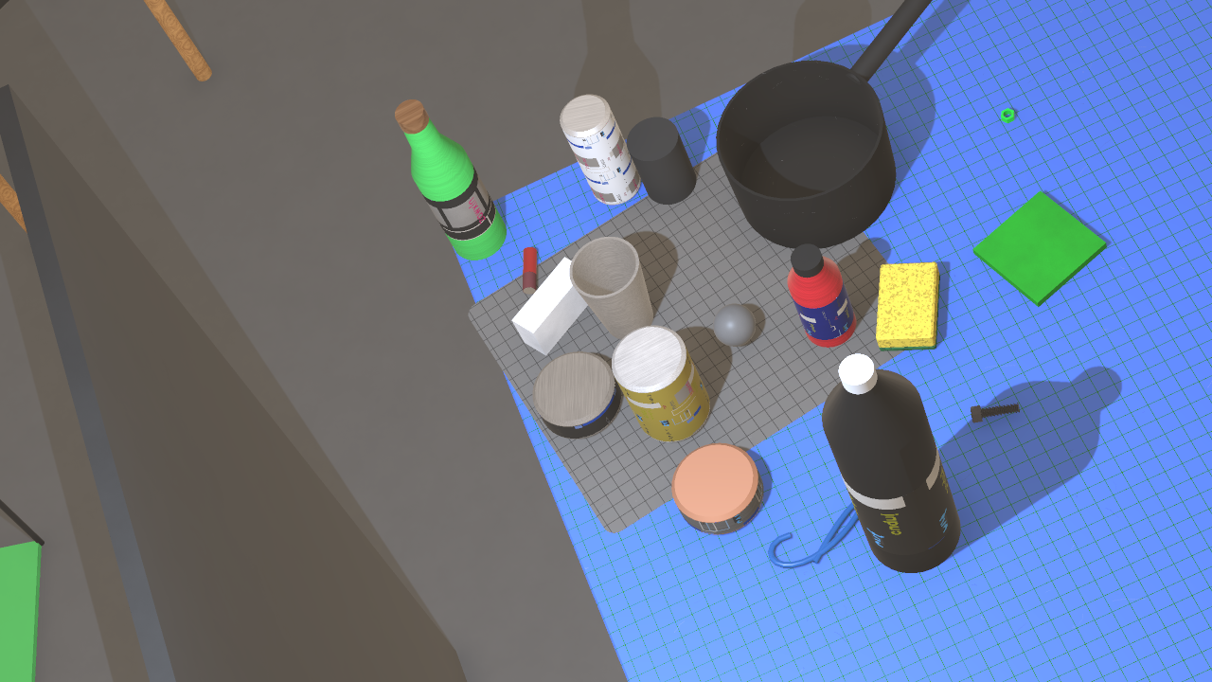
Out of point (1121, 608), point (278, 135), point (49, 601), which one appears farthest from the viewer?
point (278, 135)

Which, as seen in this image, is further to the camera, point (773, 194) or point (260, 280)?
point (260, 280)

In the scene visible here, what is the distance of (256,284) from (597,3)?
0.70 metres

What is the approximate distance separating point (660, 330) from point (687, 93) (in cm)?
145.4

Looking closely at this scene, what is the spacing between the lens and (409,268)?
3737 millimetres

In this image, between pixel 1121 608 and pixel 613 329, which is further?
pixel 613 329

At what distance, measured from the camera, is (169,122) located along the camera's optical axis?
4.01 m

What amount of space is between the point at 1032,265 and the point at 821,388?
239 millimetres

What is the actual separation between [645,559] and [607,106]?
464mm

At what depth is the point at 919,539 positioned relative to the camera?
2.23 m

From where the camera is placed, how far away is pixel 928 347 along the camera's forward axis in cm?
239.6

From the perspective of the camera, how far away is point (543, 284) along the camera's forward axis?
8.207 feet

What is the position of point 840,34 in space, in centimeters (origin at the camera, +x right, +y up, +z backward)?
(35.7, 46.7, -374.6)

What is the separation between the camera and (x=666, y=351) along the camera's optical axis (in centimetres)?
234.7

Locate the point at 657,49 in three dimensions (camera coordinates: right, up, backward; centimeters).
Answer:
(8.0, 45.3, -382.4)

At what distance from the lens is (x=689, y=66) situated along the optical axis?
3.79 m

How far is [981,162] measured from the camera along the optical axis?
98.19 inches
